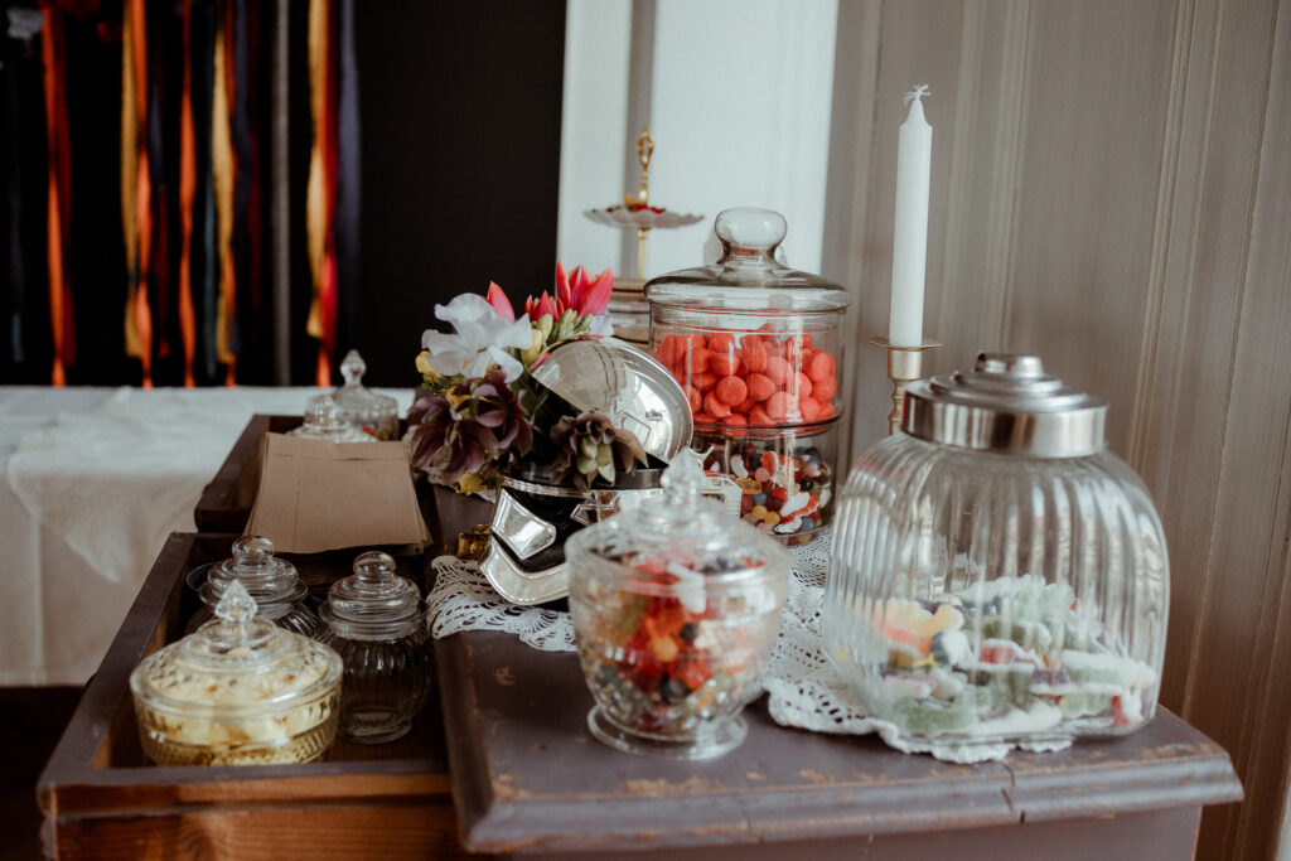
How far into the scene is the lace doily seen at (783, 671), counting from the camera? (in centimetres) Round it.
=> About 115 centimetres
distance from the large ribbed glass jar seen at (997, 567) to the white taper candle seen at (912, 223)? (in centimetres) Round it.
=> About 45 centimetres
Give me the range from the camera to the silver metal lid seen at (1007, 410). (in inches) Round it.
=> About 41 inches
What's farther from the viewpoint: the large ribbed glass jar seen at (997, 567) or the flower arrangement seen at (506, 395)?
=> The flower arrangement
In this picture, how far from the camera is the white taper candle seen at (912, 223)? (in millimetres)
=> About 1431 millimetres
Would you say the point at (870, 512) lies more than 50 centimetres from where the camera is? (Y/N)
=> Y
